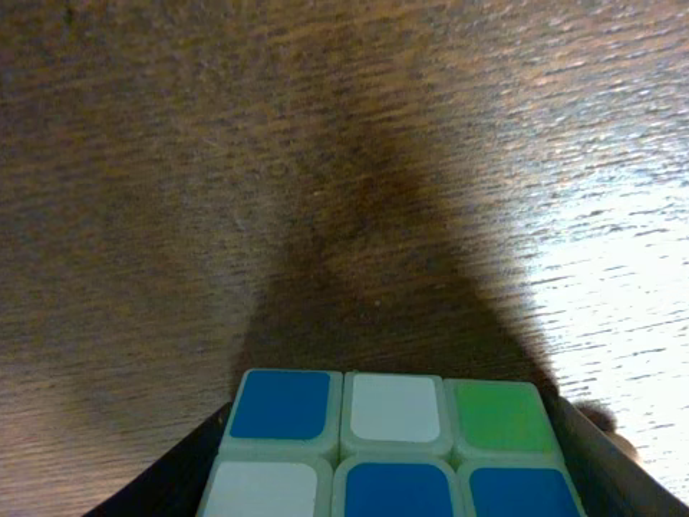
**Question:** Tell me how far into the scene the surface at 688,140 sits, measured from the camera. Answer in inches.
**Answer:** about 2.6 inches

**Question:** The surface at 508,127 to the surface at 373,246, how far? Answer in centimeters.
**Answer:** about 2.8 centimeters

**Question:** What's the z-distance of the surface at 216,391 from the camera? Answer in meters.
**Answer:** about 0.096 meters

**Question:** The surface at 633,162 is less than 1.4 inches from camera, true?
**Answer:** no

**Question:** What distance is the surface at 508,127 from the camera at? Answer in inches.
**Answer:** about 2.6 inches

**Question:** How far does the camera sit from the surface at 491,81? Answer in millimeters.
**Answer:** about 63 millimeters

